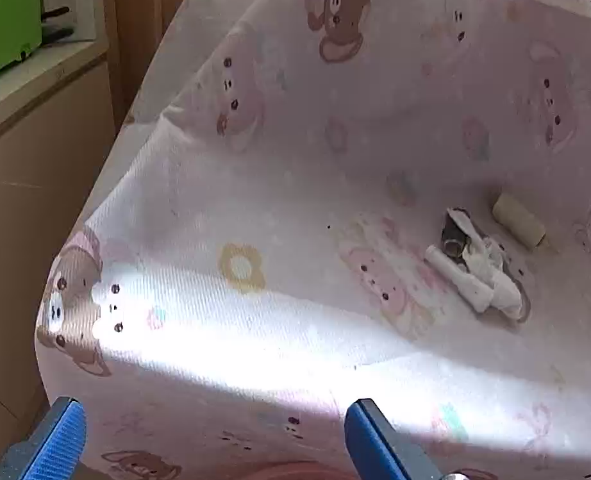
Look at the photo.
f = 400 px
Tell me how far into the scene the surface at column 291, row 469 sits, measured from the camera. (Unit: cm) 32.0cm
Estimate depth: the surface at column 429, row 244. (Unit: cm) 25.9cm
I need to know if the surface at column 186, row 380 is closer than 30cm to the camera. yes
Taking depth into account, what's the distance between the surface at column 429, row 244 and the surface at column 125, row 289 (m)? 0.194m
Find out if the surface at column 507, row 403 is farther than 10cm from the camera yes
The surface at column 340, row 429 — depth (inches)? 6.2in
